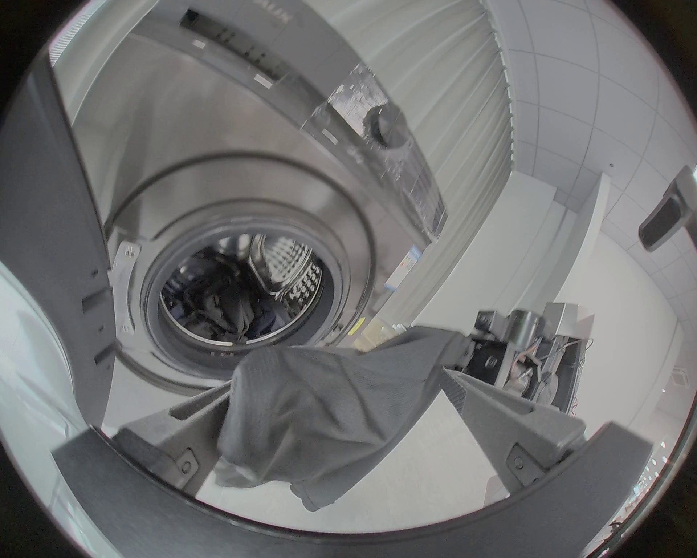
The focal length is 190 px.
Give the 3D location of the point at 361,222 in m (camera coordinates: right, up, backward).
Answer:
(0.020, 0.086, -0.281)

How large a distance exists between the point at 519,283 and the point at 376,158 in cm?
263.8

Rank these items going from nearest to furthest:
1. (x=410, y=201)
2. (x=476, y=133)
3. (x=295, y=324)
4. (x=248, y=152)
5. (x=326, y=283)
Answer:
(x=248, y=152), (x=410, y=201), (x=326, y=283), (x=295, y=324), (x=476, y=133)

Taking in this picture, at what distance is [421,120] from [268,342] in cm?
120.7

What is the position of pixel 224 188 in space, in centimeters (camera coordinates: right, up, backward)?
(-12.5, 9.1, -15.8)

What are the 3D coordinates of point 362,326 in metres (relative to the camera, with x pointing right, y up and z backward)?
(0.035, -0.122, -0.470)

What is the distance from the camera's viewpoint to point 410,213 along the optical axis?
1.050 feet

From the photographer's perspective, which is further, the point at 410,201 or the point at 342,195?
the point at 410,201

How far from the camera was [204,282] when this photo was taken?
41.0cm

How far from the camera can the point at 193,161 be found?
0.12 m

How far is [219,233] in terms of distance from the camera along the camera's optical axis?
0.572 feet

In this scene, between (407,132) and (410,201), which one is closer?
(407,132)

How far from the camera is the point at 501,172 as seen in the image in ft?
5.63

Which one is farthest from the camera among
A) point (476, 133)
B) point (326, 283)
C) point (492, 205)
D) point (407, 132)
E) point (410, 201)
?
point (492, 205)

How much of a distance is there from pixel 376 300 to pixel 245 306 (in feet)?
1.01

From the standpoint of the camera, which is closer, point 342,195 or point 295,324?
point 342,195

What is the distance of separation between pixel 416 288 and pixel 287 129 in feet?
6.63

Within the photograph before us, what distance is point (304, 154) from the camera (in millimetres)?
177

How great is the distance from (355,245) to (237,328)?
298 millimetres

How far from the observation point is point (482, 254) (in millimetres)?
2125

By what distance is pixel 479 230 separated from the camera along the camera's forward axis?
2.18m

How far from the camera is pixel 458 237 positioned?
1.88 metres

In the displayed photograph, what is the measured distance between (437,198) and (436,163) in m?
0.98
